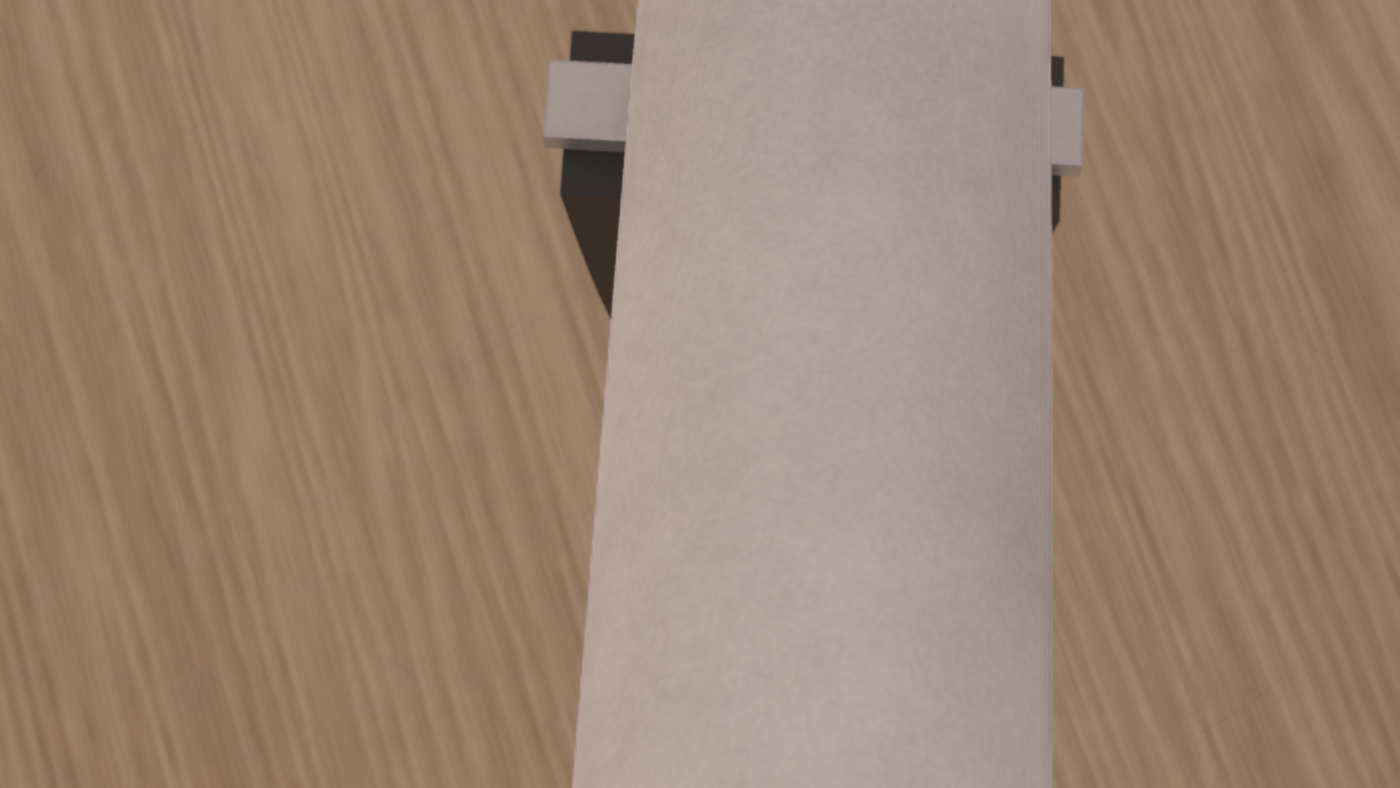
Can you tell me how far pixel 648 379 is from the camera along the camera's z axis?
0.375 metres

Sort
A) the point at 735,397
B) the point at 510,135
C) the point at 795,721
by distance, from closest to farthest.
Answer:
1. the point at 795,721
2. the point at 735,397
3. the point at 510,135

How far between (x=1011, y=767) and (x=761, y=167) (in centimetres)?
7.0

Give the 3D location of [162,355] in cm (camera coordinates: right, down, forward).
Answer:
(-27.3, -2.0, 191.4)

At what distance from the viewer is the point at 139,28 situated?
197.9cm

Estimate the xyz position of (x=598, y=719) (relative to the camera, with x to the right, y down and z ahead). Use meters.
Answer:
(-0.010, 0.031, 0.356)

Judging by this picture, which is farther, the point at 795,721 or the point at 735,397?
the point at 735,397

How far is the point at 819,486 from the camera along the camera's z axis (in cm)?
35.7

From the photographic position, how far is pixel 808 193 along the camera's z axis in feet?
1.240

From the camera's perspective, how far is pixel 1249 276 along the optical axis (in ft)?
6.365

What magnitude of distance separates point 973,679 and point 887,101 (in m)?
0.067

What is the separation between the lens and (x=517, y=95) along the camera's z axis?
196.9cm

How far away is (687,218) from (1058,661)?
1501mm

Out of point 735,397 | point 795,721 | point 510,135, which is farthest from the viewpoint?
point 510,135

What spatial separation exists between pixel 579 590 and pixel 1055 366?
0.270 metres

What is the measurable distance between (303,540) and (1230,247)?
49.9cm

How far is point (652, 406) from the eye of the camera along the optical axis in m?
0.372

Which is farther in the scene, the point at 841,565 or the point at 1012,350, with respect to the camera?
the point at 1012,350

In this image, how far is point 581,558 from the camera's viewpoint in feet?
6.167

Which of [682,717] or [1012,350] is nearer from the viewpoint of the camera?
[682,717]

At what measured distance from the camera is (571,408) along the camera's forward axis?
75.11 inches

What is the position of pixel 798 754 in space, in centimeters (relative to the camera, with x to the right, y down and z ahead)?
(0.9, 3.2, 33.9)

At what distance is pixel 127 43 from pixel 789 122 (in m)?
1.629
